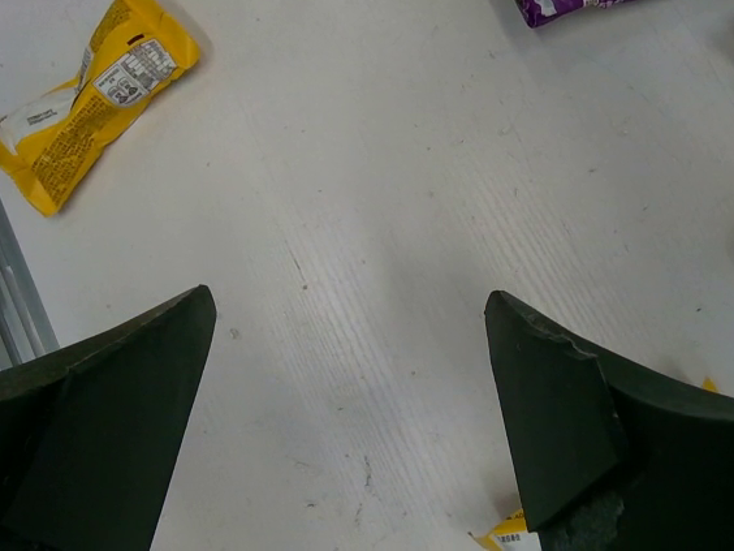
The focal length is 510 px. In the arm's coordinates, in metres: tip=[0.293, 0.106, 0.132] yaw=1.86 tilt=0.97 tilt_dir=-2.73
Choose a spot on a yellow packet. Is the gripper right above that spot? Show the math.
Yellow packet: at (44, 143)
Where the gripper would land: (394, 294)
Offset right in the image ~ -0.196 m
Offset up in the image ~ 0.081 m
Image right, in the arm's axes = (cos(yaw), sin(yaw)) = (cos(1.86), sin(1.86)) = (-0.285, 0.958)
Image up, in the arm's axes = (-sin(yaw), cos(yaw)) = (-0.958, -0.285)
Move = offset right * image right + offset up * image up = -0.196 * (-0.285, 0.958) + 0.081 * (-0.958, -0.285) = (-0.022, -0.211) m
New position = tip + move = (0.293, 0.106) + (-0.022, -0.211) = (0.271, -0.105) m
Length of the move = sqrt((-0.022)**2 + (-0.211)**2) = 0.212 m
Lined up (within 0.02 m)? 0.212 >= 0.02, so no
